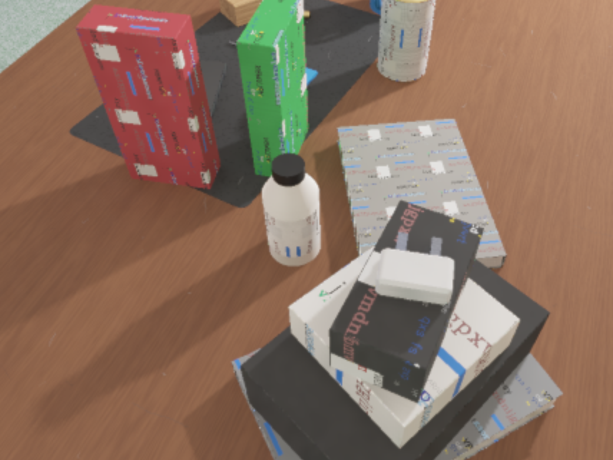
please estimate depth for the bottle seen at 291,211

It's roughly 54.1 centimetres from the lens.

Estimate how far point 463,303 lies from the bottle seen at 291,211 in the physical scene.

Just about 18.9 centimetres.

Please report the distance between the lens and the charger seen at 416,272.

That's 35.6 centimetres.

